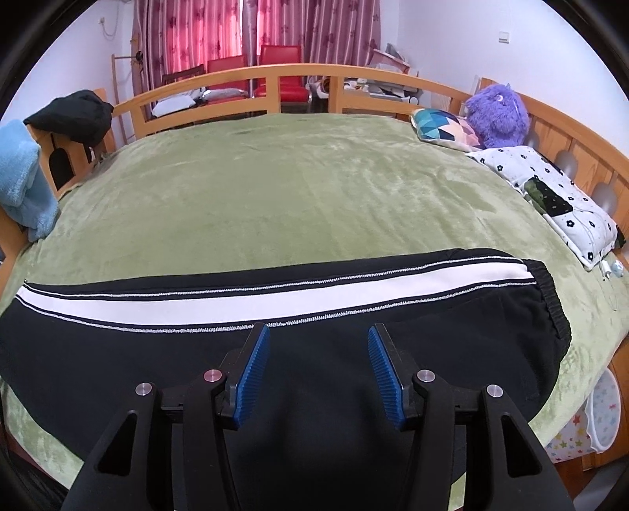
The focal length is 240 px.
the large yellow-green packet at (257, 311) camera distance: Not found
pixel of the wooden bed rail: (275, 79)
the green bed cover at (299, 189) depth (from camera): 0.459 m
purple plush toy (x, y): (497, 114)
